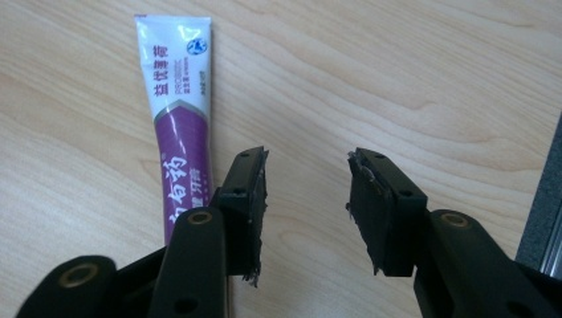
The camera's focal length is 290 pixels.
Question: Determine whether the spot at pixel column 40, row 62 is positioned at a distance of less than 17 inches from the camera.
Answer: yes

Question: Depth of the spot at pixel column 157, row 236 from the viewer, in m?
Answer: 0.171 metres

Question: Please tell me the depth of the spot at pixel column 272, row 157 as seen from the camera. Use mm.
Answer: 186 millimetres

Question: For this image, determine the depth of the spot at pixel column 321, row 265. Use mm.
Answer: 177 millimetres

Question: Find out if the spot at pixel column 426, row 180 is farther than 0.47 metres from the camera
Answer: no

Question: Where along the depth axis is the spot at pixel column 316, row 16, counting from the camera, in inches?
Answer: 8.1 inches

